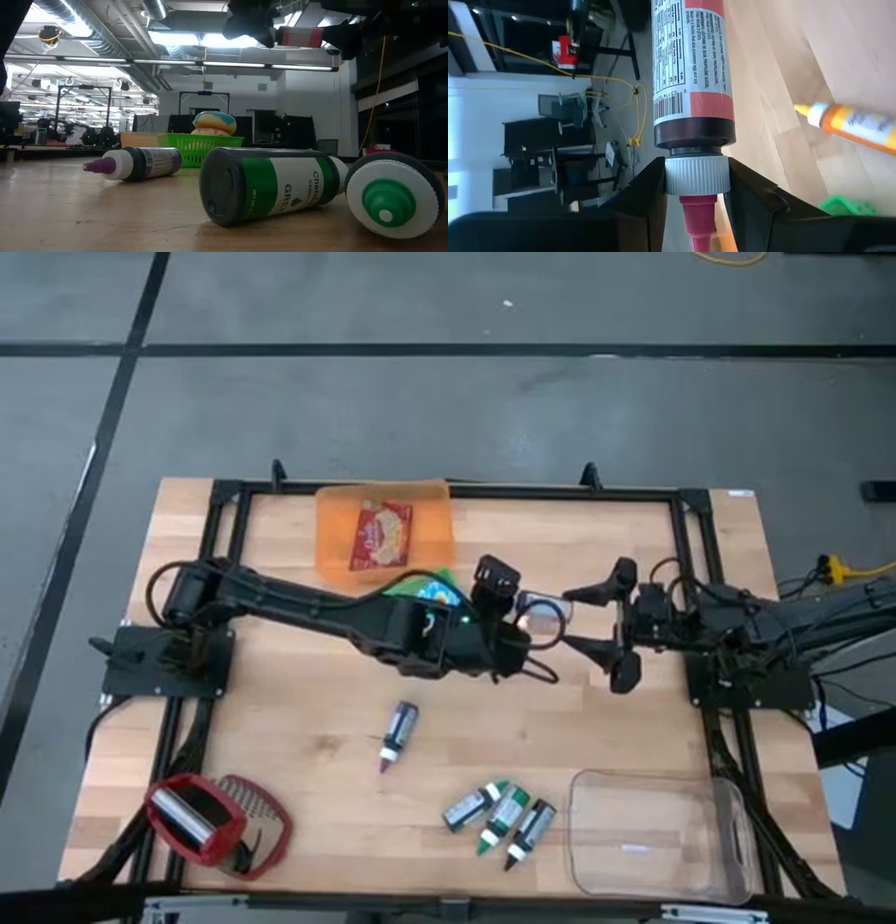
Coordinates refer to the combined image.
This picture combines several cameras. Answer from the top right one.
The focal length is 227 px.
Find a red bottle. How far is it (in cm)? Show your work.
Position in the image: (689, 63)
Edge pixels: (654, 126), (734, 124)
Size in pixels = √((734 − 654)² + (126 − 124)²) = 80 px
Real size ≈ 3.5 cm
Distance from the camera = focal length × real size / size in pixels = 227 × 3.5 / 80 = 9.9 cm
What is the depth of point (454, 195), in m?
3.750
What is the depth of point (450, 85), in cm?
380.2
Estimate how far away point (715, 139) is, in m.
0.089
